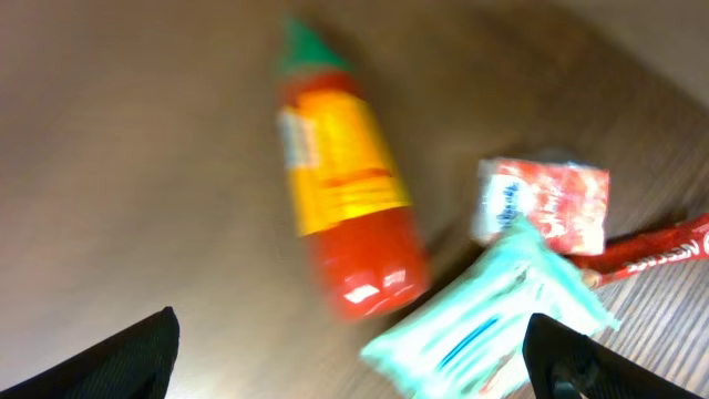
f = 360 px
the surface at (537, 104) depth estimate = 25.4cm
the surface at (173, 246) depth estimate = 24.6cm
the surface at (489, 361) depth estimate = 21.2cm
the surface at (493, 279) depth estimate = 21.2cm
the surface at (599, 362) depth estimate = 6.7cm
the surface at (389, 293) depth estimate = 19.4cm
